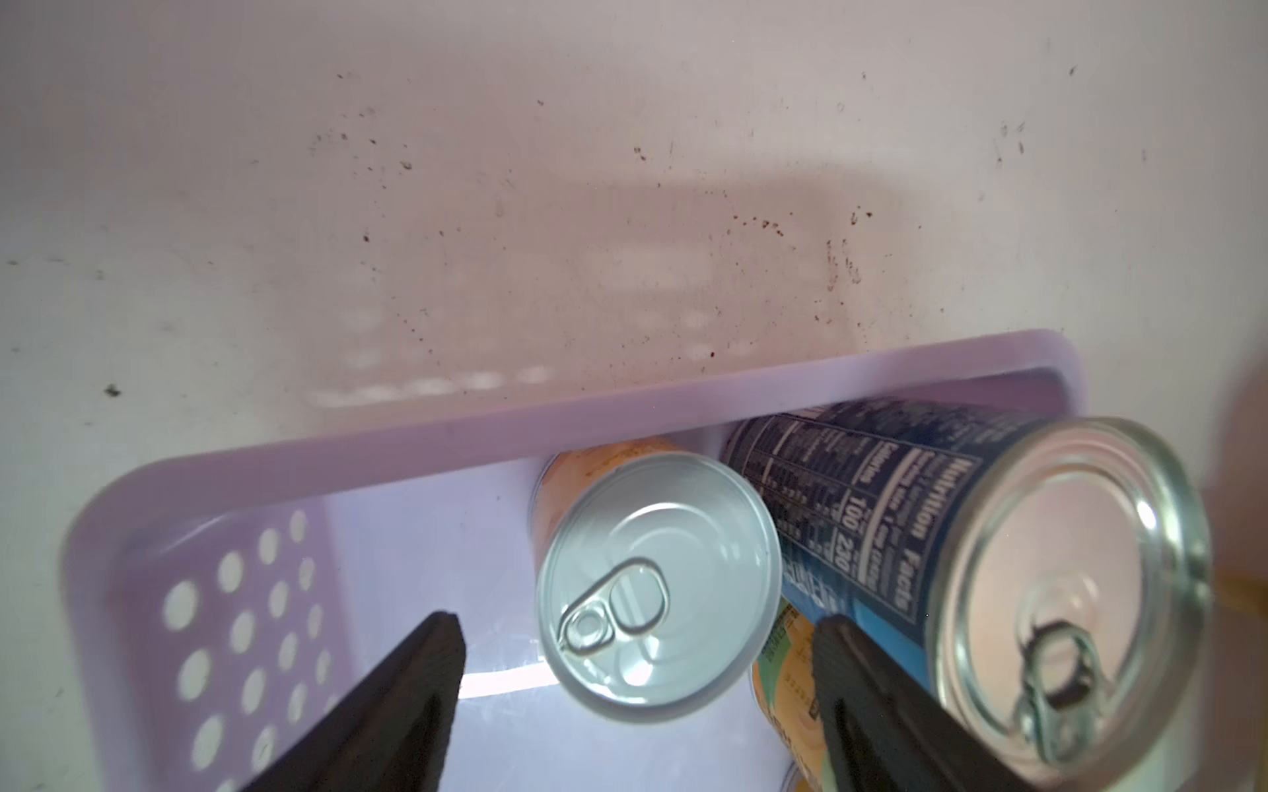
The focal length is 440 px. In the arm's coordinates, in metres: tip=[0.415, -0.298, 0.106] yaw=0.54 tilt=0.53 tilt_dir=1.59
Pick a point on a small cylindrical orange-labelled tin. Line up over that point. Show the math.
Small cylindrical orange-labelled tin: pixel (781, 669)
Going straight down, the gripper lands at: (606, 581)
Offset right in the image ≈ 0.083 m
Offset up in the image ≈ -0.062 m
Image right, in the arm's axes = (cos(yaw), sin(yaw)) = (cos(0.54), sin(0.54)) = (0.858, 0.514)
Image up, in the arm's axes = (-sin(yaw), cos(yaw)) = (-0.514, 0.858)
Move = offset right × image right + offset up × image up = 0.083 × (0.858, 0.514) + (-0.062) × (-0.514, 0.858) = (0.103, -0.011) m
Target = tip + move = (0.415, -0.298) + (0.103, -0.011) = (0.518, -0.309) m
Distance to move = √(0.103² + (-0.011)²) = 0.104 m
Lined up already (within 0.02 m)? 0.104 ≥ 0.02, so no
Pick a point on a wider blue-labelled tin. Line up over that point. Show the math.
Wider blue-labelled tin: pixel (1001, 537)
Going straight down, the gripper lands at: (606, 581)
Offset right in the image ≈ 0.078 m
Offset up in the image ≈ 0.020 m
Image right, in the arm's axes = (cos(yaw), sin(yaw)) = (cos(0.54), sin(0.54)) = (0.858, 0.514)
Image up, in the arm's axes = (-sin(yaw), cos(yaw)) = (-0.514, 0.858)
Move = offset right × image right + offset up × image up = 0.078 × (0.858, 0.514) + 0.020 × (-0.514, 0.858) = (0.057, 0.057) m
Target = tip + move = (0.415, -0.298) + (0.057, 0.057) = (0.472, -0.241) m
Distance to move = √(0.057² + 0.057²) = 0.081 m
Lined up already (within 0.02 m)? 0.081 ≥ 0.02, so no
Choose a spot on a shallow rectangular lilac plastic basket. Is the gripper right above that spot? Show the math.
Shallow rectangular lilac plastic basket: pixel (244, 587)
Going straight down, the gripper lands at: (606, 581)
Offset right in the image ≈ -0.089 m
Offset up in the image ≈ 0.005 m
Image right, in the arm's axes = (cos(yaw), sin(yaw)) = (cos(0.54), sin(0.54)) = (0.858, 0.514)
Image up, in the arm's axes = (-sin(yaw), cos(yaw)) = (-0.514, 0.858)
Move = offset right × image right + offset up × image up = -0.089 × (0.858, 0.514) + 0.005 × (-0.514, 0.858) = (-0.079, -0.041) m
Target = tip + move = (0.415, -0.298) + (-0.079, -0.041) = (0.336, -0.339) m
Distance to move = √((-0.079)² + (-0.041)²) = 0.089 m
Lined up (within 0.02 m)? 0.089 ≥ 0.02, so no
